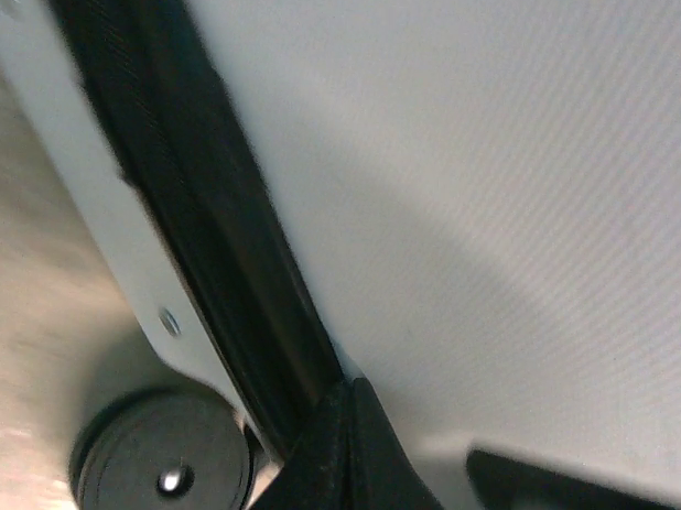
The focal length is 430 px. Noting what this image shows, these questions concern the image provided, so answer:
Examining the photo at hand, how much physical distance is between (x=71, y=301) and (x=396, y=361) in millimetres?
140

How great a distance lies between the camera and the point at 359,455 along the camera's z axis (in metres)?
0.063

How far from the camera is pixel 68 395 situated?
0.543 feet

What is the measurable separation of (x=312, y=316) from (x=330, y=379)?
0.015 meters

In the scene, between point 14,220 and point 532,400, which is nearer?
point 532,400

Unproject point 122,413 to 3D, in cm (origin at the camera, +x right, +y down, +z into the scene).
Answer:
(-8.5, 6.2, 16.7)

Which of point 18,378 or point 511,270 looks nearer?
point 511,270

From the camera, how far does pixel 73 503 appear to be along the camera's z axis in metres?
0.165

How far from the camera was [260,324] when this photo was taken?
0.317ft

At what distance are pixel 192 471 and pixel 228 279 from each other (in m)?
0.123

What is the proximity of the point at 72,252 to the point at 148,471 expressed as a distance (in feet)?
0.298

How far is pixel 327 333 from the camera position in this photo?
9.9cm

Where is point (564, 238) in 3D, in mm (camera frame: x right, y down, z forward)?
(29, -2, 55)

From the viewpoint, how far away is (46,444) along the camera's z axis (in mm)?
160

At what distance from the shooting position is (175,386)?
19.4 cm

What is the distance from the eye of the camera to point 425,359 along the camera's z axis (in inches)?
3.20

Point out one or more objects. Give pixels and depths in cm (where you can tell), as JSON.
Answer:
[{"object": "wheel", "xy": [162, 469], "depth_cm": 17.1}, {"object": "luggage shell", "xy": [487, 188], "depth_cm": 5.9}, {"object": "black zipper band", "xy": [213, 234]}]

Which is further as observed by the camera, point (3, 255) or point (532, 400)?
point (3, 255)
